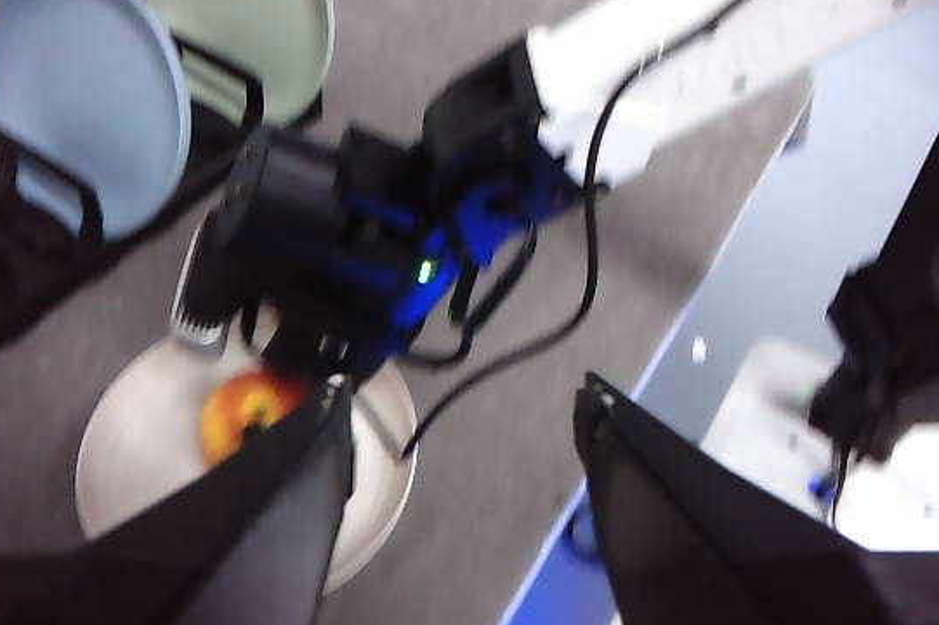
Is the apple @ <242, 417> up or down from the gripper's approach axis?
Down.

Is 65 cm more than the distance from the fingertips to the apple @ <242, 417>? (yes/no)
Yes.

